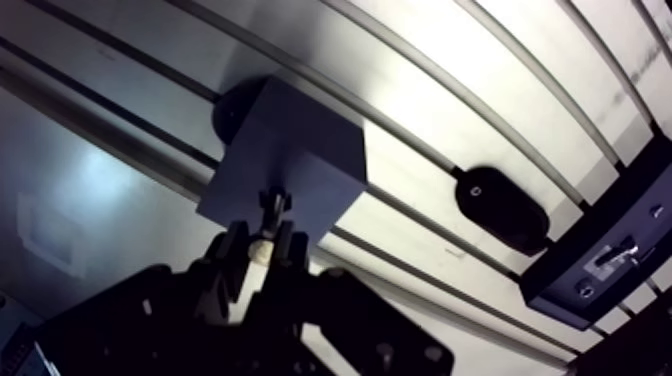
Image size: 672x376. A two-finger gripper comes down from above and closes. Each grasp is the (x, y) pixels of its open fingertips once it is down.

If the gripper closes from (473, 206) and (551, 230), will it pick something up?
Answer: No

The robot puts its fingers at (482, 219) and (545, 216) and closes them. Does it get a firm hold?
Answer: No

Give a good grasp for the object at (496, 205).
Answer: [[477, 250], [547, 178]]

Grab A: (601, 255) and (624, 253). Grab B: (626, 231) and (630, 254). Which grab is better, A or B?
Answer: B

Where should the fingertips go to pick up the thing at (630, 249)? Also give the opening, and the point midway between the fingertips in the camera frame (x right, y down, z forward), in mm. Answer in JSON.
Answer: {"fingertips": [[610, 240], [622, 261]], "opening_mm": 48, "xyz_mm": [290, 54, 308]}

